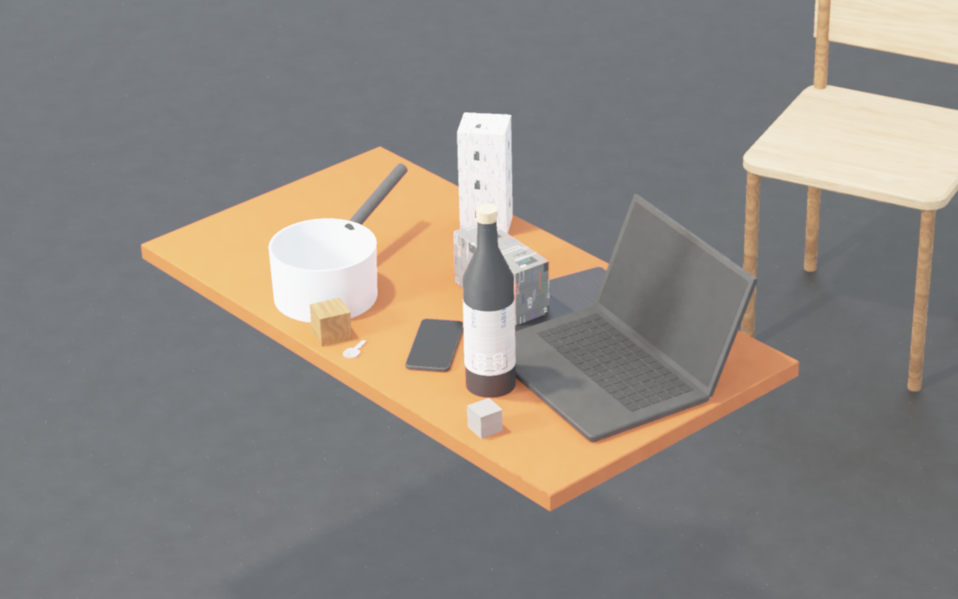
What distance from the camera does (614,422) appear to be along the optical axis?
3.574 meters

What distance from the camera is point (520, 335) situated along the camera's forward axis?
3.791 m

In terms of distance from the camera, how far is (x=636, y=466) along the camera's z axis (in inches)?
194.63

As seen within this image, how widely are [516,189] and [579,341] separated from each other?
2231 mm

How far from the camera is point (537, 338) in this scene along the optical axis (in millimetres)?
3783

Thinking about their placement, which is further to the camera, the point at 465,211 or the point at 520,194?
the point at 520,194

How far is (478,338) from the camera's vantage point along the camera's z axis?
361.3 centimetres

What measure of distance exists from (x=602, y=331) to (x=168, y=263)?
0.757 m

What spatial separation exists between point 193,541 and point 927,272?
1.586 m

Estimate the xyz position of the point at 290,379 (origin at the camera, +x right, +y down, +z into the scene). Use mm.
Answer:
(-404, 171, 5254)

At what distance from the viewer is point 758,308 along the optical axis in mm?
5465

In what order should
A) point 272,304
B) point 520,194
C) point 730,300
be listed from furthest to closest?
point 520,194
point 272,304
point 730,300

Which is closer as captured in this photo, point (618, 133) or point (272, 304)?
point (272, 304)

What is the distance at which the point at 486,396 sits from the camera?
3662 mm

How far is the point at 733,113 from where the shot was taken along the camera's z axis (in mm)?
6313

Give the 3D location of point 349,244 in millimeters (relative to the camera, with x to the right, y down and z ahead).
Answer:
(-210, -89, 3966)

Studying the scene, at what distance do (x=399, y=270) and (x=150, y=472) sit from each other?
1172 mm

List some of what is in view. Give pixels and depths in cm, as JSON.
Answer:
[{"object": "laptop", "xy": [640, 332], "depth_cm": 376.8}, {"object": "bottle", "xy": [489, 314], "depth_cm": 358.9}]
